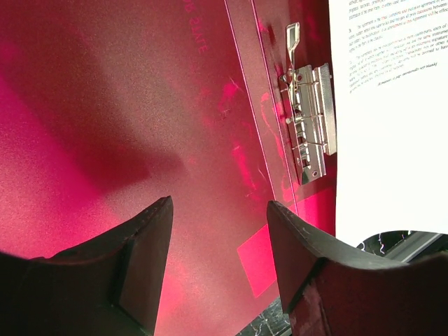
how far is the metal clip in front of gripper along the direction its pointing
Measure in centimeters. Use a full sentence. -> The axial distance from the jaws to the metal clip is 8.0 centimeters.
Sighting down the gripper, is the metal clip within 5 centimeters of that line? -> No
